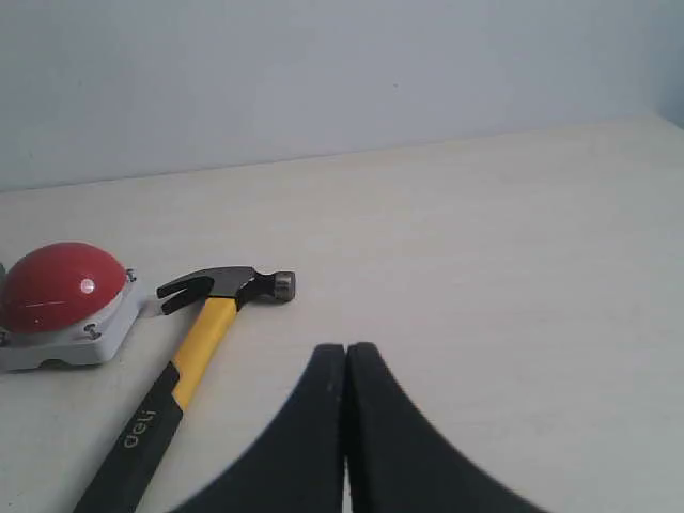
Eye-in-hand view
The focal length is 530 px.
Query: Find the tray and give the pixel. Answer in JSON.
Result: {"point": null}
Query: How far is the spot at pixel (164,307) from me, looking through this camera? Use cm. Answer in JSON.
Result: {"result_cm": 43.8}
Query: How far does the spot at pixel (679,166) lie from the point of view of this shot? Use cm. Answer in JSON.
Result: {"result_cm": 57.8}
